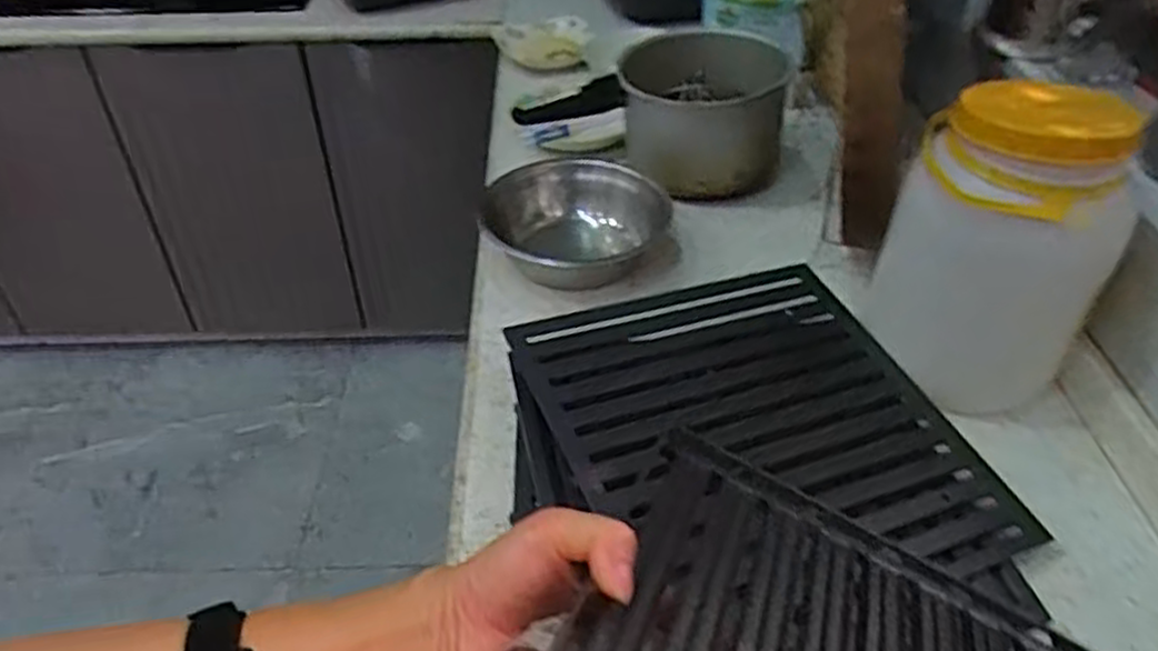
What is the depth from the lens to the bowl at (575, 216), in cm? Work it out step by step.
Edge pixels: (480, 222), (671, 222)
Actual span parallel to the image plane: about 22.4 cm
Span in the image = 671 - 480 = 191 px
Focal length: about 830 px
Depth = focal length * actual span / span in the image = 830 * 22.4 / 191 = 97.3 cm
